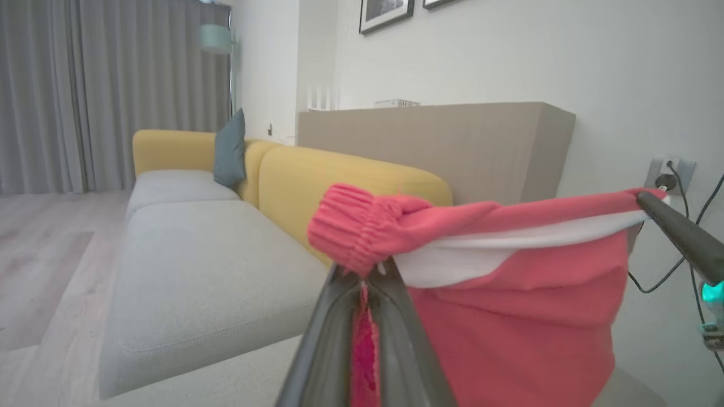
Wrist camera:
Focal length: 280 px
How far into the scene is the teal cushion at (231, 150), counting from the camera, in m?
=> 1.73 meters.
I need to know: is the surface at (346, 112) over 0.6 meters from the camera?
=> Yes.
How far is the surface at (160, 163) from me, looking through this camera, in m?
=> 2.35 meters.
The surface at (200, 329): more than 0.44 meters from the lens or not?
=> Yes.
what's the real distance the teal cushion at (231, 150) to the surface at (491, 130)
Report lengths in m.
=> 1.53 meters.
